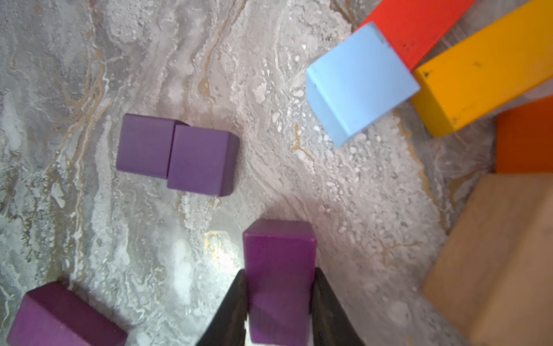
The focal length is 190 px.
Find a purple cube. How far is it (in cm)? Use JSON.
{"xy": [279, 243], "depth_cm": 7.7}
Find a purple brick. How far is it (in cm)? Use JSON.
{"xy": [147, 132], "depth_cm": 10.0}
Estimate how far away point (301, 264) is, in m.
0.08
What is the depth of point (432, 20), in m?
0.08
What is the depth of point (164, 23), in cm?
11.9
